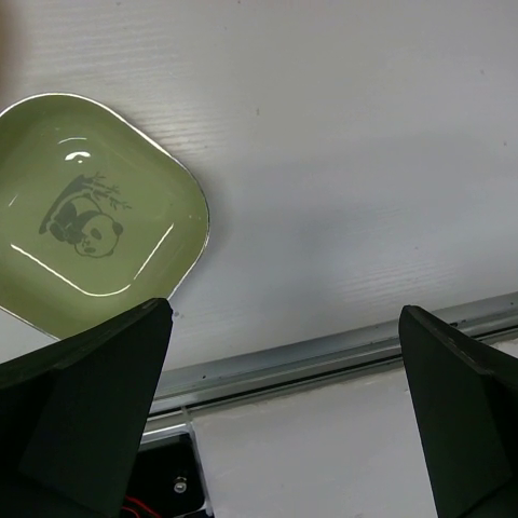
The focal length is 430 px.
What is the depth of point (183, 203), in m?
0.297
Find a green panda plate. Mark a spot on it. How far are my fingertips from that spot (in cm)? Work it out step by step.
Where the fingertips would meet: at (282, 310), depth ~ 14.9 cm
Green panda plate: at (82, 221), depth ~ 29.3 cm
Ahead = object depth - fingertip depth = 29.3 - 14.9 = 14.4 cm
Right of the fingertips ~ -14.5 cm
Down from the fingertips ~ -4.5 cm
Distance = sqrt(ahead**2 + right**2 + down**2) = sqrt(14.4**2 + (-14.5)**2 + (-4.5)**2) = 20.9 cm
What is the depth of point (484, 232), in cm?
36.8
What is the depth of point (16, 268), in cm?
28.7
